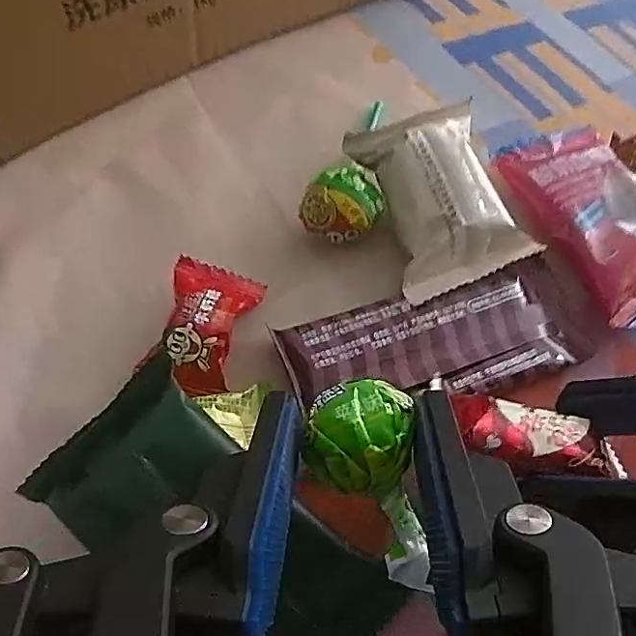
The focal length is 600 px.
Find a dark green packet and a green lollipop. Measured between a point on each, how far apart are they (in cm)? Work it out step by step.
Dark green packet: pixel (144, 453), depth: about 13.0 cm
Green lollipop: pixel (359, 422), depth: about 11.4 cm
Offset in the image plane: about 5.3 cm
Depth offset = 13.0 - 11.4 = 1.6 cm
Straight-line distance = sqrt(offset in the image plane^2 + depth offset^2) = sqrt(5.3^2 + 1.6^2) = 5.5 cm
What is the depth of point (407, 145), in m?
0.18
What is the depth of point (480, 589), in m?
0.07
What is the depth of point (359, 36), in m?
0.27
